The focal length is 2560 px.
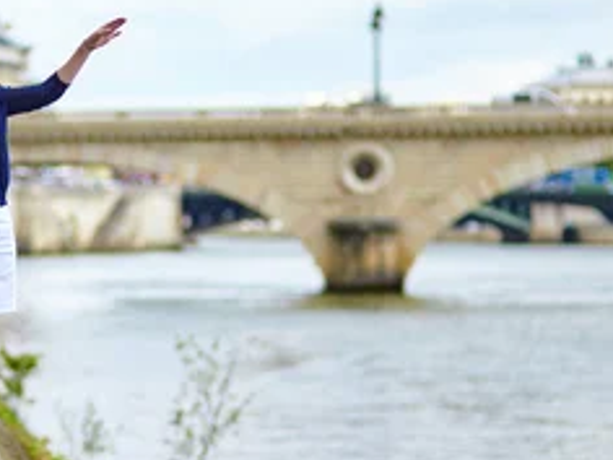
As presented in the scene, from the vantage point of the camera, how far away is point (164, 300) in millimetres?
51471

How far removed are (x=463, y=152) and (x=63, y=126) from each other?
9.49 m

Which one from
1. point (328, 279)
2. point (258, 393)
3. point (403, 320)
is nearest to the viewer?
point (258, 393)

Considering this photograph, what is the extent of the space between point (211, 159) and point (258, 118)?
1561 millimetres

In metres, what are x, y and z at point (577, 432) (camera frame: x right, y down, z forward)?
(2.29, 1.72, 21.95)

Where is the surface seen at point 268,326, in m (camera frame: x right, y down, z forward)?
(-0.60, 1.53, 40.85)

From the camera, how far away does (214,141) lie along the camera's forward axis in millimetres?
60436

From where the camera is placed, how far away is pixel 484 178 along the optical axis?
200 ft

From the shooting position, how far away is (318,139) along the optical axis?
60295mm

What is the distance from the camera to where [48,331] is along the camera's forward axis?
37.5 metres

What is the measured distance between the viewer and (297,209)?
60171 mm

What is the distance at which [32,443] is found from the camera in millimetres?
13303

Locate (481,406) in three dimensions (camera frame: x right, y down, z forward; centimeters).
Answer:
(166, 168, 2457)

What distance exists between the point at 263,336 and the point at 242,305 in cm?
1147

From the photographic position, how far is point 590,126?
6005 centimetres

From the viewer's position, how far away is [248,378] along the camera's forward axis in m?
27.8

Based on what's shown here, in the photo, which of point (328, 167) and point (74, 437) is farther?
point (328, 167)

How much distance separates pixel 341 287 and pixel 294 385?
3153cm

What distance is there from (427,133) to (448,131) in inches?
19.6

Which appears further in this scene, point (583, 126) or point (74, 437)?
point (583, 126)

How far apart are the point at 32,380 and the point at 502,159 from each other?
115 ft

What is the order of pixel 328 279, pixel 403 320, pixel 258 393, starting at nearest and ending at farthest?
pixel 258 393 → pixel 403 320 → pixel 328 279
